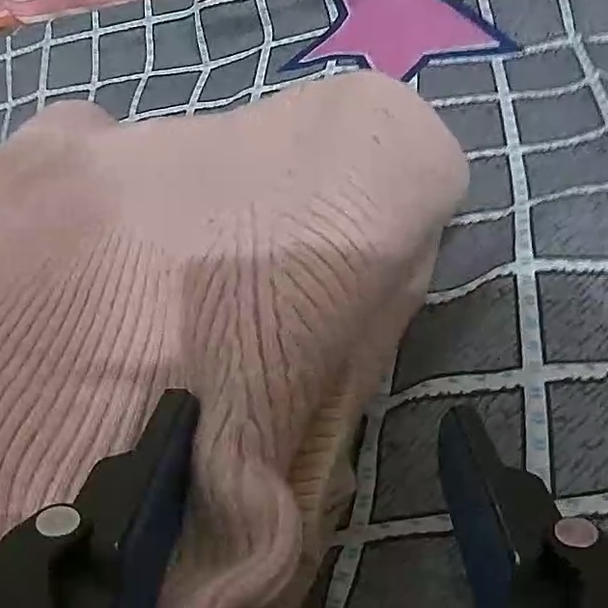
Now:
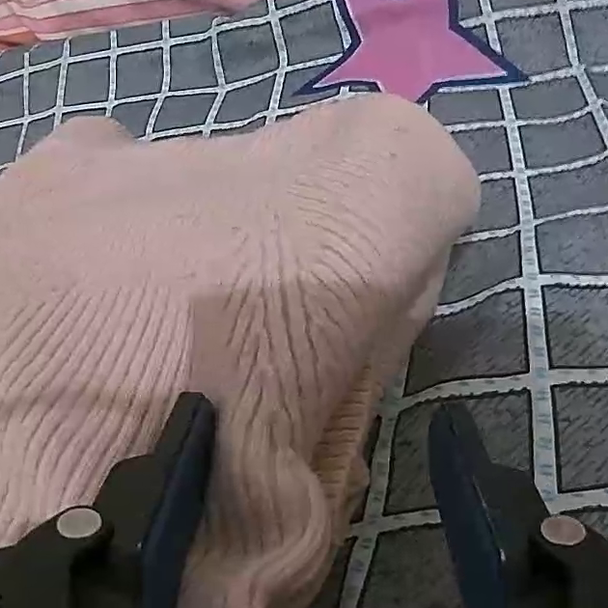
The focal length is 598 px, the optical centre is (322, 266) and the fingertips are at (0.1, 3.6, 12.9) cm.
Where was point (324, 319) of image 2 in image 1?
[299, 319]
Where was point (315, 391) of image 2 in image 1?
[287, 397]
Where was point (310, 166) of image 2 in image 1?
[294, 146]
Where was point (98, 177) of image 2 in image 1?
[81, 161]
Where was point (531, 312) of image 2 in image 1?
[524, 301]
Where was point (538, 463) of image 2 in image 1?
[532, 466]
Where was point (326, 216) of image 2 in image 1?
[310, 200]
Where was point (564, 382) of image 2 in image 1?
[559, 378]
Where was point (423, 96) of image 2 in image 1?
[412, 69]
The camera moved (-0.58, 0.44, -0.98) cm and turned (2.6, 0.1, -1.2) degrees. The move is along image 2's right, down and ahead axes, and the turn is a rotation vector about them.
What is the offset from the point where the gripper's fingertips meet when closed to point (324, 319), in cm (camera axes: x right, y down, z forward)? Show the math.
Same point in image 1: (299, 319)
Lens distortion: small
With the camera's turn undone = (299, 319) rotated by (-2.6, -0.1, 1.2) degrees = (296, 346)
Parallax in x = 296 − 324 = -28 px
Pixels from centre = 296 − 322 = -26 px
Depth = (focal length × move right − pixels from centre × move ahead) ÷ parallax = (598 × (-0.58) − (-26) × (-0.98)) ÷ (-28) = (-346.84 − 25.48) ÷ (-28) = -372.32 ÷ (-28) = 13.3 cm
Right of the camera = (x − centre x) × depth ÷ focal length = (324 − 322) × 13.3 ÷ 598 = 0.0 cm
Down from the camera = (y − centre y) × depth ÷ focal length = (319 − 266) × 13.3 ÷ 598 = 1.2 cm
Offset = (right, down, depth) − fingertips = (0.0, 1.2, 13.3) − (0.1, 3.6, 12.9) = (-0.1, -2.4, 0.4) cm
If I closed now, would that point be between the fingertips? no
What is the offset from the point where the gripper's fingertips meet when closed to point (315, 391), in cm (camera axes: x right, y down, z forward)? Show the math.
Same point in image 1: (287, 397)
Lens distortion: small
With the camera's turn undone = (287, 397) rotated by (-2.6, -0.1, 1.2) degrees = (283, 425)
Parallax in y = 425 − 391 = 34 px
Pixels from centre = 425 − 266 = 159 px
Depth = (focal length × move down − pixels from centre × move ahead) ÷ parallax = (598 × 0.44 − 159 × (-0.98)) ÷ 34 = (263.12 − (-155.82)) ÷ 34 = 418.94 ÷ 34 = 12.3 cm
Right of the camera = (x − centre x) × depth ÷ focal length = (315 − 322) × 12.3 ÷ 598 = -0.1 cm
Down from the camera = (y − centre y) × depth ÷ focal length = (391 − 266) × 12.3 ÷ 598 = 2.6 cm
Offset = (right, down, depth) − fingertips = (-0.1, 2.6, 12.3) − (0.1, 3.6, 12.9) = (-0.2, -1.0, -0.6) cm
If I closed now, would that point be between the fingertips? maybe
